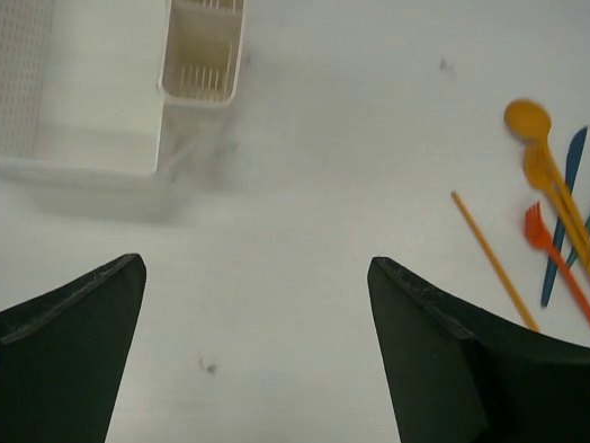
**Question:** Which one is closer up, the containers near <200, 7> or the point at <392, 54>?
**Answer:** containers near <200, 7>

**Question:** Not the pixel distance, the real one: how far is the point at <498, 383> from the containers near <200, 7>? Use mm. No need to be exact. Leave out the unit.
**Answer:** 260

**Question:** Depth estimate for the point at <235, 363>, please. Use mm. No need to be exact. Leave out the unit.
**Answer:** 376

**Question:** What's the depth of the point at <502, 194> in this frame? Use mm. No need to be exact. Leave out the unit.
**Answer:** 430

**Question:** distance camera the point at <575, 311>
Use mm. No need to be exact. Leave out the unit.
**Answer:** 434

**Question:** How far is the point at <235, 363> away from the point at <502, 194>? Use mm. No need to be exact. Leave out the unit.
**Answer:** 295

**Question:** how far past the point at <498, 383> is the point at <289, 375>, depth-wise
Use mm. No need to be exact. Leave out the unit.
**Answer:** 315

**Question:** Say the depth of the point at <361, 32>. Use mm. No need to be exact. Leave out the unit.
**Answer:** 417

